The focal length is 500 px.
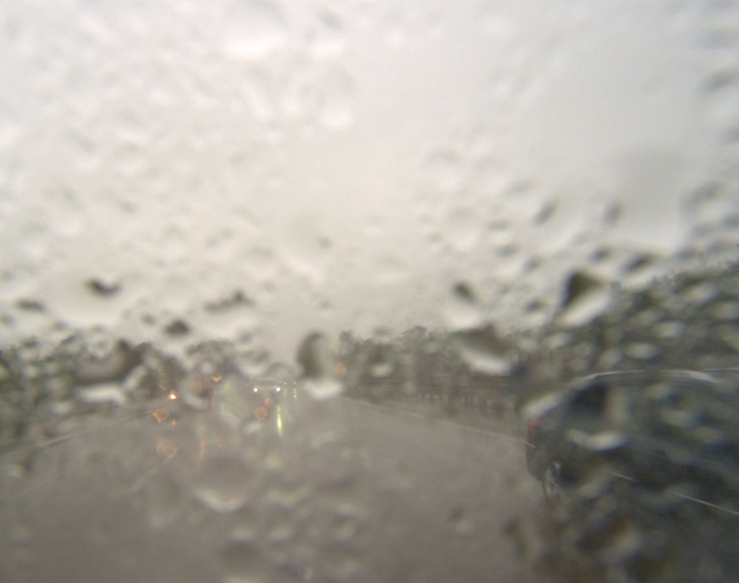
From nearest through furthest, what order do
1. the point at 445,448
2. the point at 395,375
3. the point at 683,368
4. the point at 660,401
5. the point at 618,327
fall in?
the point at 660,401 < the point at 445,448 < the point at 395,375 < the point at 683,368 < the point at 618,327

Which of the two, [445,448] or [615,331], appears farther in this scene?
[615,331]

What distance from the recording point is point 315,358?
3268 mm

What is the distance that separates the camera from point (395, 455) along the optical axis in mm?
10001

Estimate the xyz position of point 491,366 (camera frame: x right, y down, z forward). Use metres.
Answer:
(13.85, 9.56, 65.94)

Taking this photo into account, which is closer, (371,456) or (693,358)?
(371,456)

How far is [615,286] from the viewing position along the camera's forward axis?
1995 inches

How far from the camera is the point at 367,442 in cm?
1184

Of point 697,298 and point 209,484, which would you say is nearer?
point 209,484

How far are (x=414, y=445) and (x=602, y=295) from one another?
149 feet

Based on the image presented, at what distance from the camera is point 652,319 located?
42.7 m

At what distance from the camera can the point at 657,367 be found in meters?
41.0

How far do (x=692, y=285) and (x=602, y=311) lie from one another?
9.92 meters

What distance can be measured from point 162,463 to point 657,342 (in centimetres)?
4007

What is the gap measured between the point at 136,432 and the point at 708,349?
36.0 meters

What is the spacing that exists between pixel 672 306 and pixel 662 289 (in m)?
3.17

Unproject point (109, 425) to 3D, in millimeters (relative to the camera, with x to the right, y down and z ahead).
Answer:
(-9775, 4909, 16781)

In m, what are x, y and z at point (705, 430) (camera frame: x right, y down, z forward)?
(3.20, 1.45, 5.71)

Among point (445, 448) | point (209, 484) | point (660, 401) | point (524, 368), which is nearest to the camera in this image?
point (660, 401)

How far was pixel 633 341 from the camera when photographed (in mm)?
43592

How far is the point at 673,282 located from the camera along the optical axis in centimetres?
4396

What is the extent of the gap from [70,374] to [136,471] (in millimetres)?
28943

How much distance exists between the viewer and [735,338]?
35317 mm
